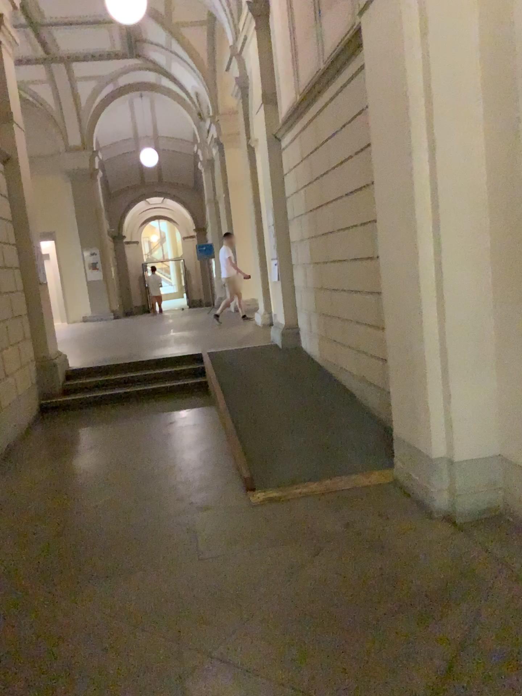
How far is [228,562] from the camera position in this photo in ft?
9.68

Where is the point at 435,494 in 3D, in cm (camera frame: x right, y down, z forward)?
(97, 83, 323)

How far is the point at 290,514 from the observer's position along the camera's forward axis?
3455mm

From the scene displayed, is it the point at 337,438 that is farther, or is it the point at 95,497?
the point at 337,438

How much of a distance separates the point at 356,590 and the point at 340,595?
8 centimetres

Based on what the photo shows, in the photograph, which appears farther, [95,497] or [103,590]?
[95,497]

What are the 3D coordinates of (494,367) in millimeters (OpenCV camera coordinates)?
(1233, 112, 3064)

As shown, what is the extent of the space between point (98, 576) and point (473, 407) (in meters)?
2.15

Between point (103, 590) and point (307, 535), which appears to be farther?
point (307, 535)

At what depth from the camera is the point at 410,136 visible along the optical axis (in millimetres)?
2965

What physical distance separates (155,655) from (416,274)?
2.20 m

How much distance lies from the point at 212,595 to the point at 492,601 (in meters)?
1.22

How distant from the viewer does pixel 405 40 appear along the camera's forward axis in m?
2.93

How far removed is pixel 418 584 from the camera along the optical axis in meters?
2.58

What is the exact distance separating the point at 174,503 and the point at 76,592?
105 centimetres

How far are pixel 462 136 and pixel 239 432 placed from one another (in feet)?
9.23

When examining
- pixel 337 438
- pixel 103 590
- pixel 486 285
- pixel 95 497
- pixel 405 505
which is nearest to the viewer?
pixel 103 590

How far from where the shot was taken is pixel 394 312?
3.49m

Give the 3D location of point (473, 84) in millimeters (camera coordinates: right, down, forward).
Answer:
(1038, -1287, 2844)

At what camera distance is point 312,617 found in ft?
7.97

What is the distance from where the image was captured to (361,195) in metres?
4.73

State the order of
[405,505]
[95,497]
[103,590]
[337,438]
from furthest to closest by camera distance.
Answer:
[337,438] → [95,497] → [405,505] → [103,590]

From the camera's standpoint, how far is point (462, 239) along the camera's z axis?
299 cm
